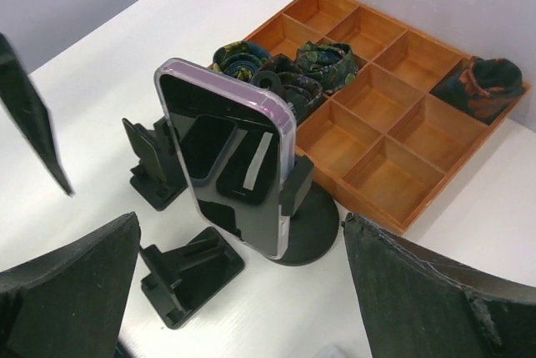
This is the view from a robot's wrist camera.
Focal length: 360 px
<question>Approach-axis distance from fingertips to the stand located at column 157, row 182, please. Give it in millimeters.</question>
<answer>It's 217 millimeters.</answer>
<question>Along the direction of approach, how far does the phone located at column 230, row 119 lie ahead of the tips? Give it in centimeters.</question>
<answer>That'd be 4.5 centimeters.</answer>
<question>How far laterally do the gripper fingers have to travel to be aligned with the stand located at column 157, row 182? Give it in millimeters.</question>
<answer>Something like 115 millimeters left.</answer>
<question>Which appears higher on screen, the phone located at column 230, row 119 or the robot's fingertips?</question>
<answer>In the 2D image, the phone located at column 230, row 119 appears higher than the robot's fingertips.</answer>
